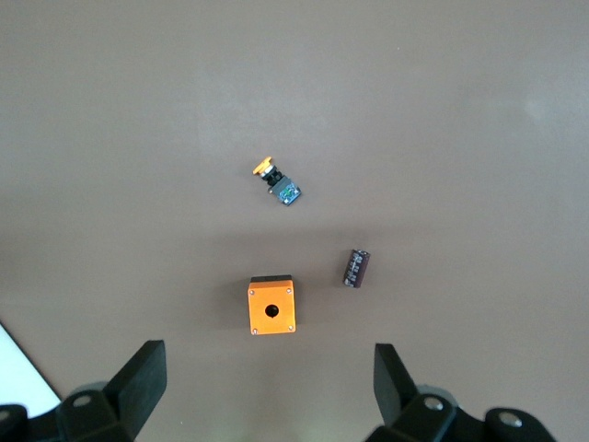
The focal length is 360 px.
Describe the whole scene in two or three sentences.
Three small objects lie spread out on a plain grey surface: an orange box with a round dark hole, a dark cylinder, and a part with a yellow end and a blue body. Two black gripper fingers reach in from the bottom corners. A bright, whitish area shows at the lower left edge.
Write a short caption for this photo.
Small parts on a grey surface
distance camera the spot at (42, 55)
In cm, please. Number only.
54.7
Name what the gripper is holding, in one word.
Nothing
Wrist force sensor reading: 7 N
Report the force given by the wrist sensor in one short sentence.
The wrist force sensor reads 7 N.
